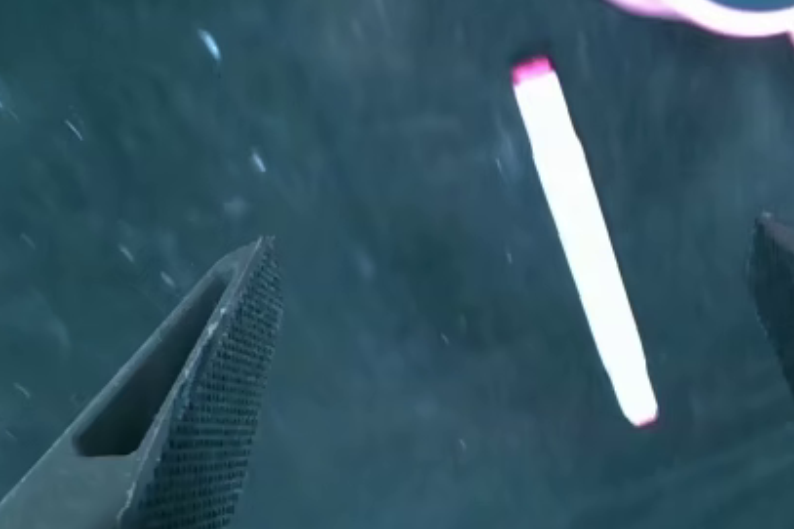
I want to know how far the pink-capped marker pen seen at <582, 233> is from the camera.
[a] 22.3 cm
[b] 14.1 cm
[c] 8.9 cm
[a]

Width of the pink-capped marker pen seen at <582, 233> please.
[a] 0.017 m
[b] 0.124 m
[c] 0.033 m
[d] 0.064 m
[a]

